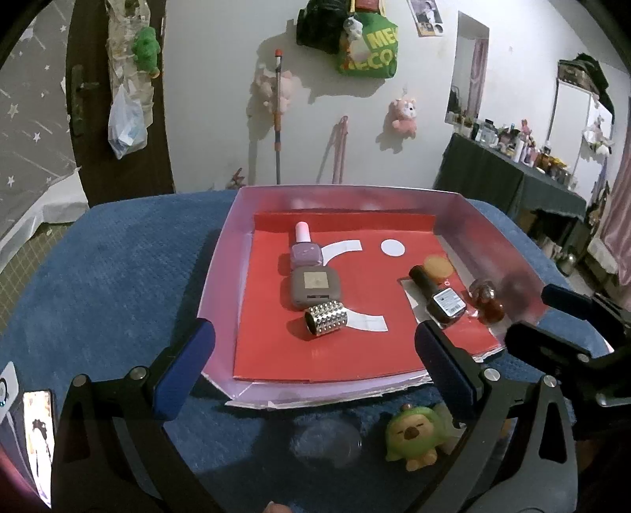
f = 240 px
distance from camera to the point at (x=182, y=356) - 0.075m
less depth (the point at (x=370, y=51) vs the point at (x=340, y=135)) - the point at (x=370, y=51)
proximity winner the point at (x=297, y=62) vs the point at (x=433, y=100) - the point at (x=297, y=62)
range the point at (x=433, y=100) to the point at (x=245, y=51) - 1.155m
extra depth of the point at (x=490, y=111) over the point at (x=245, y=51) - 0.260m
